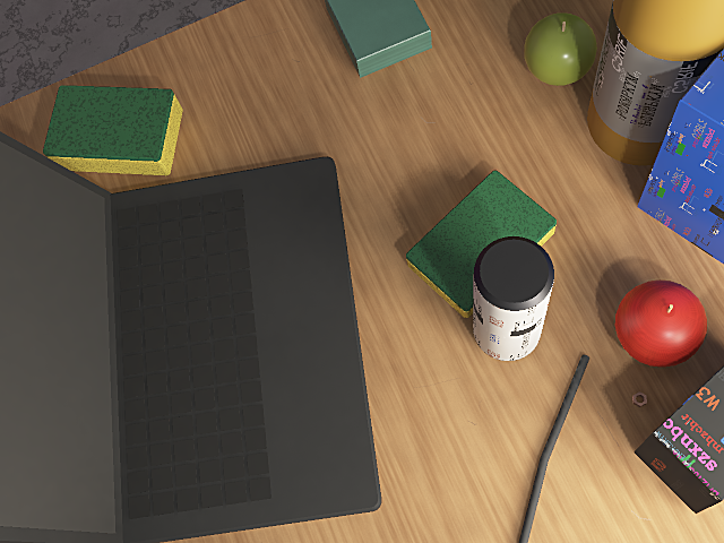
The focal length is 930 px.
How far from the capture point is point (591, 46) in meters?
0.775

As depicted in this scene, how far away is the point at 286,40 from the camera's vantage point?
2.833 ft

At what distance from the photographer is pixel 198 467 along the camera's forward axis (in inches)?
28.28

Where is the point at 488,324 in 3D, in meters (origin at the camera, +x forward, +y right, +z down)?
(0.661, 0.089, 0.037)

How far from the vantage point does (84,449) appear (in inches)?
27.21

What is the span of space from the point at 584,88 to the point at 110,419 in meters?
0.485

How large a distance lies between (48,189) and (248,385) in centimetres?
22.2

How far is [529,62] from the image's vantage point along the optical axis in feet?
2.591

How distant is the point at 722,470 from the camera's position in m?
0.614

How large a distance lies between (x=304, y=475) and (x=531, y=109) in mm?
367

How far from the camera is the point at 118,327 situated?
76.7 cm

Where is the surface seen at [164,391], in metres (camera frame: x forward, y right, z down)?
(0.742, -0.158, 0.096)

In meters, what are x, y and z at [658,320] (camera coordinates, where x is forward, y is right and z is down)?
(0.672, 0.213, 0.035)

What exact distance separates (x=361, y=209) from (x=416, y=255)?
0.247 feet

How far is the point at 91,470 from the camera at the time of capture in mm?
692

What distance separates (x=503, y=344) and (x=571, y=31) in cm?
27.3

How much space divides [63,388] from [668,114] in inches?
19.52

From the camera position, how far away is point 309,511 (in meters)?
0.697
